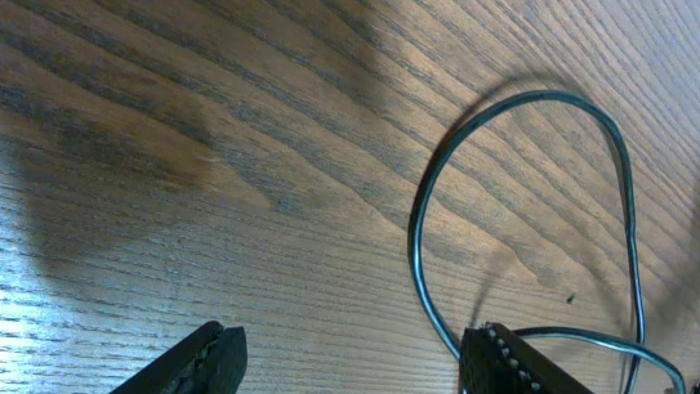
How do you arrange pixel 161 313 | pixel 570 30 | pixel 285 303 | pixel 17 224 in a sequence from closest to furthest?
pixel 17 224 < pixel 161 313 < pixel 285 303 < pixel 570 30

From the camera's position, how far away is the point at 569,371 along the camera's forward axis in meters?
0.272

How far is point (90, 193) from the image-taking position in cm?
11.1

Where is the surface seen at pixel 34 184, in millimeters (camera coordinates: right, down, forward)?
(-79, -3, 105)

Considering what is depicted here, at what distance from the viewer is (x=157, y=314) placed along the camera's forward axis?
0.128 m

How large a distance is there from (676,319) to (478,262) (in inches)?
10.64

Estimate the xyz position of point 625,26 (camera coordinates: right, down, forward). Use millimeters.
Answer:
(143, -88, 213)

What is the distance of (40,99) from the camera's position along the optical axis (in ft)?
0.333

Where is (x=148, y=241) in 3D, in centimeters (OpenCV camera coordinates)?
(-5.8, 1.3, 12.2)

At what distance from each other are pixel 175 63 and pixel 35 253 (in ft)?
0.202

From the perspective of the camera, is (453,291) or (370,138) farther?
(453,291)

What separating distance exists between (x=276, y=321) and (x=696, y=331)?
42.2 centimetres

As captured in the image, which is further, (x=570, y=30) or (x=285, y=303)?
(x=570, y=30)

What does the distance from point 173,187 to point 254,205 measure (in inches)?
0.99

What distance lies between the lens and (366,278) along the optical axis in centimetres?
16.6

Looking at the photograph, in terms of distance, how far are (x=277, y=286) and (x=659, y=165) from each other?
0.855 feet

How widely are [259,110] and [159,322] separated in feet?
0.237

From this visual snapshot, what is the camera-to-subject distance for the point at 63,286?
11.3cm

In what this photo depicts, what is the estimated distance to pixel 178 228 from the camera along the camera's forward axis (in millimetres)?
125

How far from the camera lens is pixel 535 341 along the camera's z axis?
9.52 inches

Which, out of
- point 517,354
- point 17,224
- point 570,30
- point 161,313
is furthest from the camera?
point 570,30

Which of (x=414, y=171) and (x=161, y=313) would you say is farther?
(x=414, y=171)

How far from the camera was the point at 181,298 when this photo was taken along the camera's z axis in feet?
0.428
